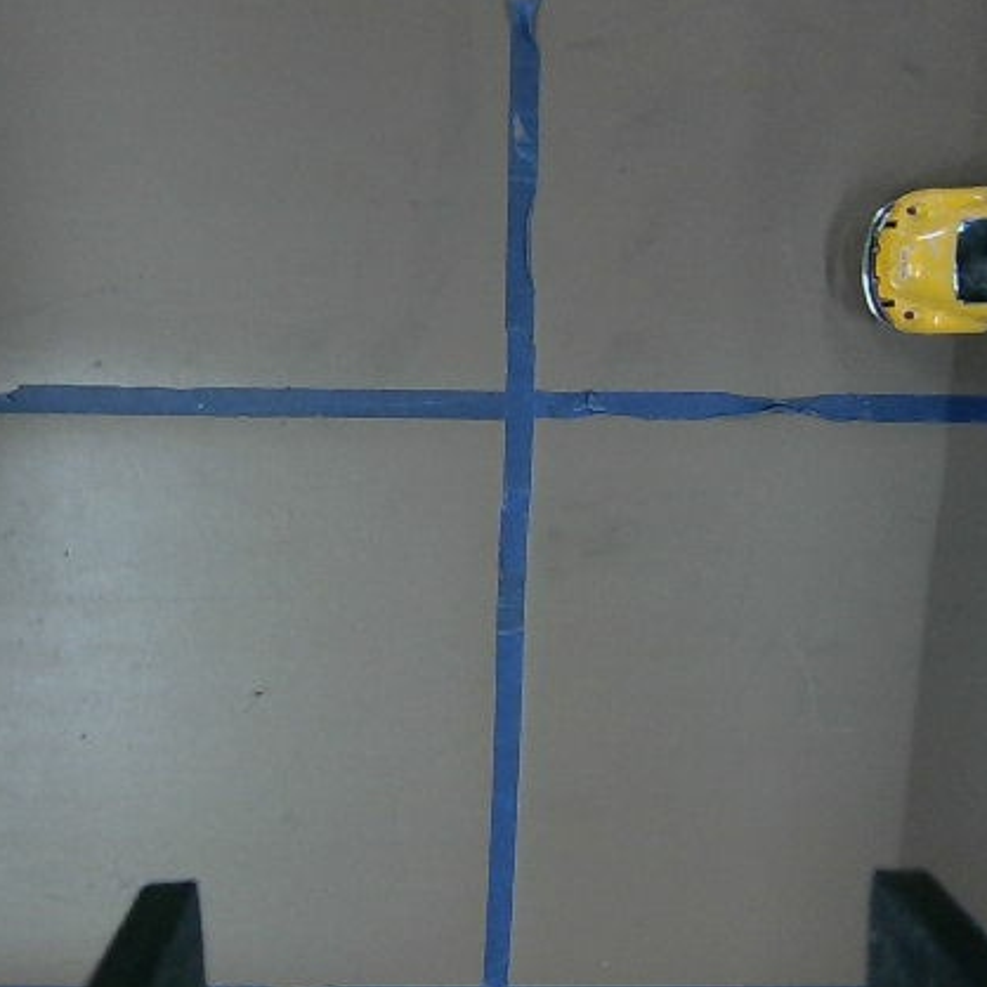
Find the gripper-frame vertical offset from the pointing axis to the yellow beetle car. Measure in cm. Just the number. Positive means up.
+11.5
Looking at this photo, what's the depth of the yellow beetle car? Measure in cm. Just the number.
35.2
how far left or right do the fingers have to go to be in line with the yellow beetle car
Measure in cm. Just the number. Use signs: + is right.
+15.7
